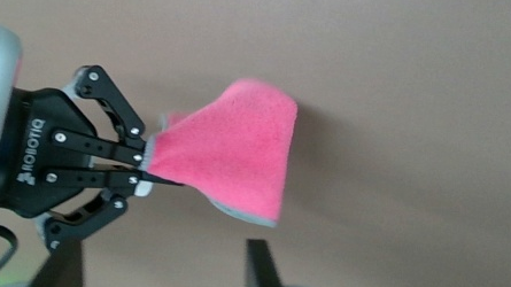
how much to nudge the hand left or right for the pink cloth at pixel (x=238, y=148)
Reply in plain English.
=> Approximately 1.8 in right.
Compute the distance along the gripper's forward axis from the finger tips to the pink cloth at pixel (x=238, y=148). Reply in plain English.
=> Roughly 7.2 in.
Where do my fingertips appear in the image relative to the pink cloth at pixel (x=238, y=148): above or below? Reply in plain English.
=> In the image, the fingertips are below the pink cloth at pixel (x=238, y=148).
